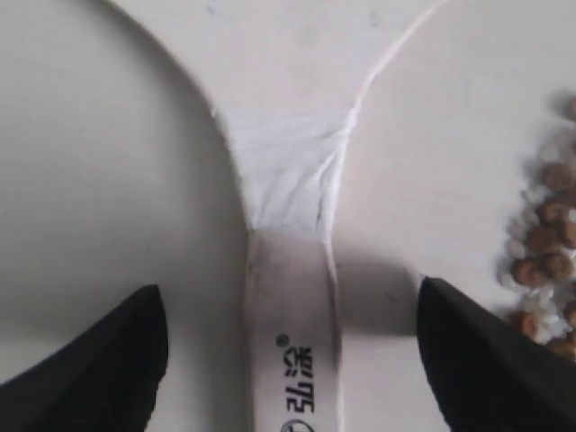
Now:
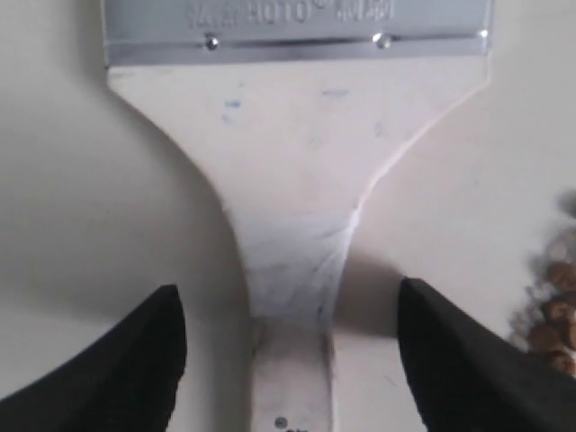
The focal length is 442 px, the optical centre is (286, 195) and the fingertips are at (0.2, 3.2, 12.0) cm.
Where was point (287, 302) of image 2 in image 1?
[285, 210]
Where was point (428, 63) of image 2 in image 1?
out of view
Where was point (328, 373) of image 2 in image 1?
[329, 282]
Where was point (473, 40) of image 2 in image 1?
out of view
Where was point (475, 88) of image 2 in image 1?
out of view
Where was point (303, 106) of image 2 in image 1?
out of view
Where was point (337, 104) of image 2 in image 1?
out of view
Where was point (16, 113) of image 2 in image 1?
out of view
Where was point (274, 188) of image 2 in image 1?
[266, 86]
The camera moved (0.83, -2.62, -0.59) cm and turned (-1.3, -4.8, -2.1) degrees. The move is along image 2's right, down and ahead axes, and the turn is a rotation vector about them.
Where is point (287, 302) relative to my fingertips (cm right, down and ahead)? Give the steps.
Same point in image 1: (285, 210)
Lens distortion: small
Without the rotation = (285, 210) rotated by (1.3, 4.8, 2.1) degrees = (322, 201)
Shift in y = 201 − 302 = -101 px
Pixels from centre = 201 − 195 = 6 px
Depth = (focal length × move down − pixels from centre × move ahead) / shift = (442 × (-2.62) − 6 × (-0.59)) / (-101) = (-1158.04 − (-3.54)) / (-101) = -1154.5 / (-101) = 11.4 cm
Right of the camera = (x − centre x) × depth / focal length = (287 − 286) × 11.4 / 442 = 0.0 cm
Down from the camera = (y − centre y) × depth / focal length = (302 − 195) × 11.4 / 442 = 2.8 cm
From the fingertips = (right, down, depth) − fingertips = (0.0, 2.8, 11.4) − (0.2, 3.2, 12.0) = (-0.2, -0.4, -0.6) cm
Between the fingers? yes
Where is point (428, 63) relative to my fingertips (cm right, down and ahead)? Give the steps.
Same point in image 1: out of view, so can't triangulate
Estimated depth ≈ 10.5 cm
Right of the camera = (x − centre x) × depth / focal length = (428 − 286) × 10.5 / 442 = 3.4 cm
Down from the camera = (y − centre y) × depth / focal length = (63 − 195) × 10.5 / 442 = -3.1 cm
From the fingertips = (right, down, depth) − fingertips = (3.4, -3.1, 10.5) − (0.2, 3.2, 12.0) = (3.2, -6.3, -1.5) cm
Between the fingers? no
